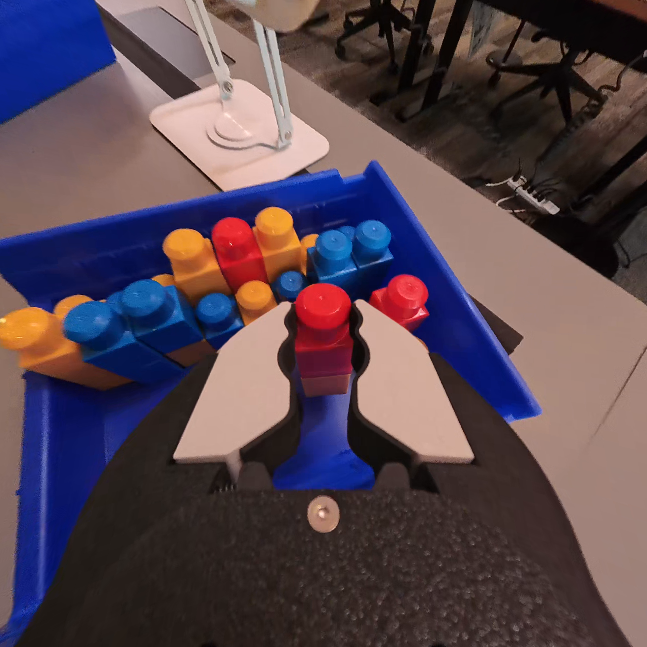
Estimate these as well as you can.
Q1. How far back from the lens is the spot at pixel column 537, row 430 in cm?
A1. 24.4 centimetres

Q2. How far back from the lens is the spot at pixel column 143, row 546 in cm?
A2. 4.5 centimetres

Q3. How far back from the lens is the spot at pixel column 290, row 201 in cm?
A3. 22.0 centimetres

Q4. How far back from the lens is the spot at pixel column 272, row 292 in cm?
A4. 22.2 centimetres

